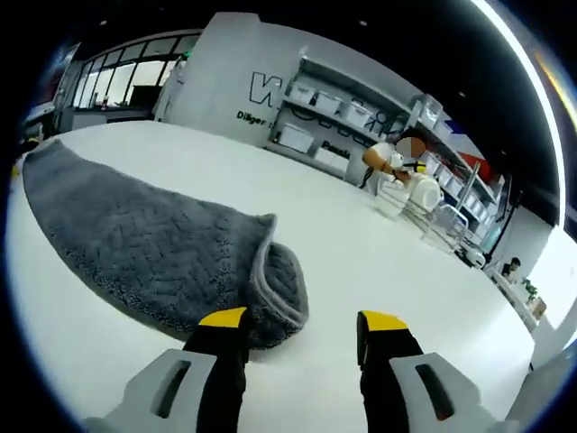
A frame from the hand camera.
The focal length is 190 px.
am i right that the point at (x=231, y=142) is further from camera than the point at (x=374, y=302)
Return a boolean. true
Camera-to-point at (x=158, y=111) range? Close to 1679 millimeters.
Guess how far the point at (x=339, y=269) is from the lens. That's 246 millimeters.
